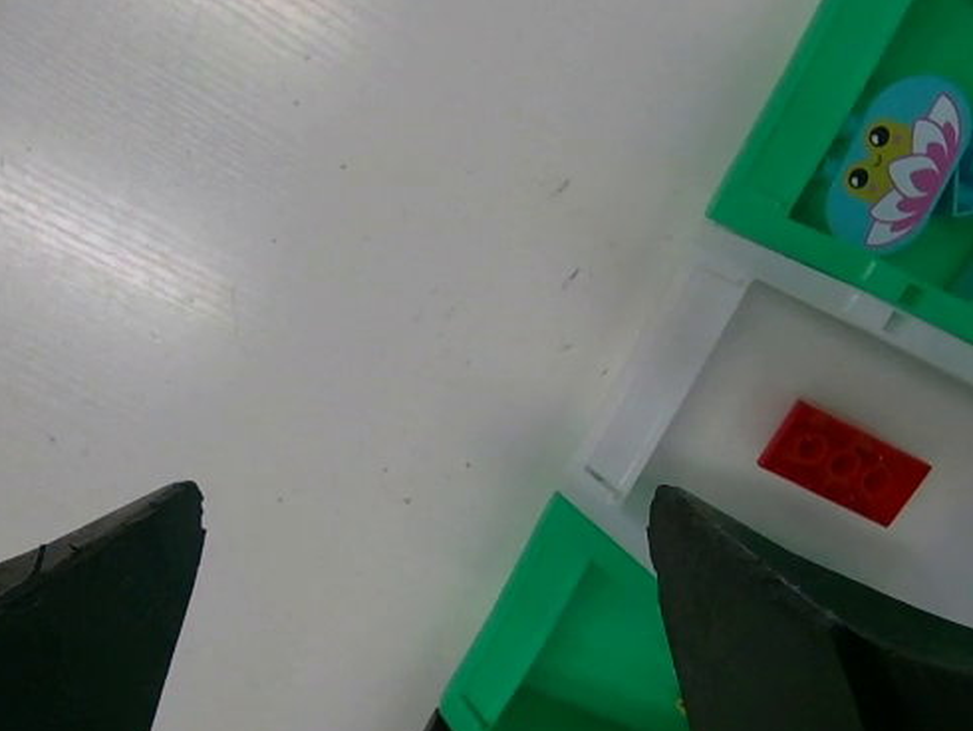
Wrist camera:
(1) Where would you grab the red brick near <842, 461>, its left or right side, to pull it out toward the nearest side edge of the image?
Solution: Right
(2) Pulling the green bins near <803, 122> to centre it in the picture: is the leading edge its left or right side?
Solution: Left
